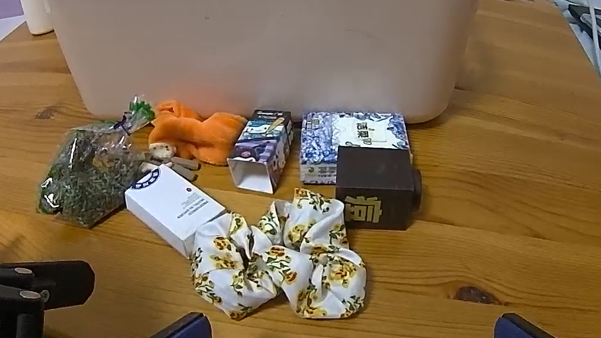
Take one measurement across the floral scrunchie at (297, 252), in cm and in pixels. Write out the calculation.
True size ~ 7.8 cm
Edge pixels: (191, 255), (355, 253)
Apparent size = sqrt((355 - 191)**2 + (255 - 253)**2) = 164 px
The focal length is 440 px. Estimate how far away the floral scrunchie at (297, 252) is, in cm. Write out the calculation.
Distance = focal length * true size / apparent size = 440 * 7.8 / 164 = 20.9 cm
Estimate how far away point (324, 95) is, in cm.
26.8
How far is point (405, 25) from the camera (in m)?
0.232
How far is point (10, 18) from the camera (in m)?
0.671
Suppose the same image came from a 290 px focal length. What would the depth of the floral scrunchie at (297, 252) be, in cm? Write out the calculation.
Distance = focal length * true size / apparent size = 290 * 7.8 / 164 = 13.8 cm
